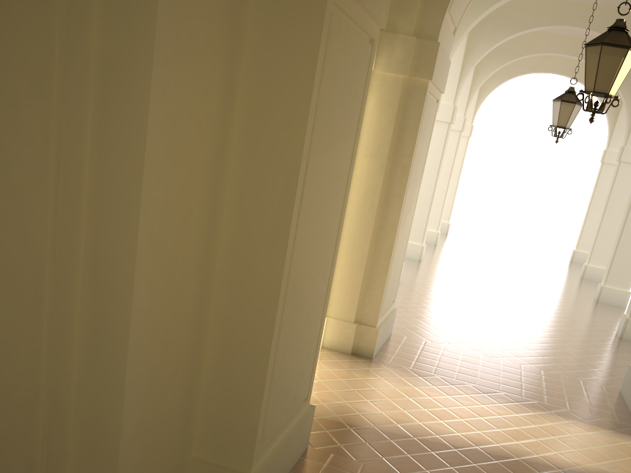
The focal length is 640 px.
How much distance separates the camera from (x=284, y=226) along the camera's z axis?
13.3ft

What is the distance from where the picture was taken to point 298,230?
423cm

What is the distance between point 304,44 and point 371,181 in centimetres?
450

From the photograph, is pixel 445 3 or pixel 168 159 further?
pixel 445 3

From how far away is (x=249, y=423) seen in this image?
4.28 m

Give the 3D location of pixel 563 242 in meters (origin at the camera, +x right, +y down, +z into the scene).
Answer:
(11.63, 0.27, 30.28)

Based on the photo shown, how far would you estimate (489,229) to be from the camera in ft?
98.1

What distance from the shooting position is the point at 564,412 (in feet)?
25.6

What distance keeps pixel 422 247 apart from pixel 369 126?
9493 mm

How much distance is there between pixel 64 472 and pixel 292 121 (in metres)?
2.41

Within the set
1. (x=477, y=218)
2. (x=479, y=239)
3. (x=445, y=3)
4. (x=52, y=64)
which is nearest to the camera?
(x=52, y=64)

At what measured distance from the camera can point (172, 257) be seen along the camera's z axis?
11.8ft

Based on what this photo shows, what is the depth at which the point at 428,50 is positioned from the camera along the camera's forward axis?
8.08 metres

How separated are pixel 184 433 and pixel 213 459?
1.14 feet

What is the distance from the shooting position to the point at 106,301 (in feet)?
10.9

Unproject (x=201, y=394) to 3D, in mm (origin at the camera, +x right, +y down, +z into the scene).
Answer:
(-795, 1091, 4366)

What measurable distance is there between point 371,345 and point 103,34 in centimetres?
617

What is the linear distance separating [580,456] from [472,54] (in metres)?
12.2

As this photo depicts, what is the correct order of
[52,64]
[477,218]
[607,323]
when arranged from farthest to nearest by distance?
[477,218]
[607,323]
[52,64]

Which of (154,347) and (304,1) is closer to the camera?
(154,347)

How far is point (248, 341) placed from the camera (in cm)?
422

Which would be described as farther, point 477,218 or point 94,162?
point 477,218

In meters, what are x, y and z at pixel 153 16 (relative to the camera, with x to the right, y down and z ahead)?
(-0.71, -0.95, 3.09)
